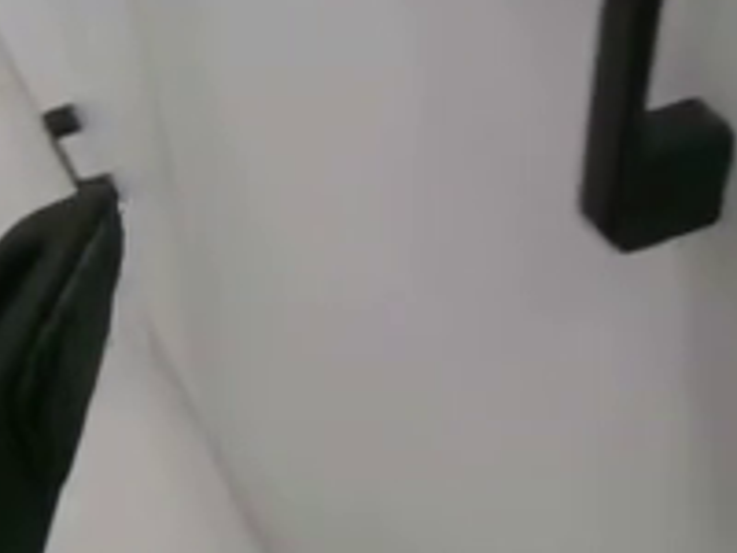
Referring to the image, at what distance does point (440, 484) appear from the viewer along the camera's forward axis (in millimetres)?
392

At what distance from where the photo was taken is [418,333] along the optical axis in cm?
35.6

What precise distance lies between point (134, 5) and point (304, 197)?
7.72 inches

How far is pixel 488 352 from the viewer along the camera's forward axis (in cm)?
30.9

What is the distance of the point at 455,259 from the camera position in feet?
1.011

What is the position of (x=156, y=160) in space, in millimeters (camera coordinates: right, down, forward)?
(-113, -62, 661)

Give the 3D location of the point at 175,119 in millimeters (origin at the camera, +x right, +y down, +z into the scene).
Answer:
(-91, -75, 587)

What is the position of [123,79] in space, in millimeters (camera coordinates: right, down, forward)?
(-131, -107, 666)

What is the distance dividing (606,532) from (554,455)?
0.023 metres

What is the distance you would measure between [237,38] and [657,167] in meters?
0.280

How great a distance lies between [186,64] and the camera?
0.524m

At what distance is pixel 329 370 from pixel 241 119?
0.104 m

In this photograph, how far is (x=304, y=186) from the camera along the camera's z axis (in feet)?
1.385

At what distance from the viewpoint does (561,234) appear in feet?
0.809

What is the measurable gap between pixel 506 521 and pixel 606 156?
0.186 metres

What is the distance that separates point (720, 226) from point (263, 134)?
0.281m

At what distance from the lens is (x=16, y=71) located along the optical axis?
1172mm

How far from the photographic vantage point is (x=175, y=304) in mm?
785
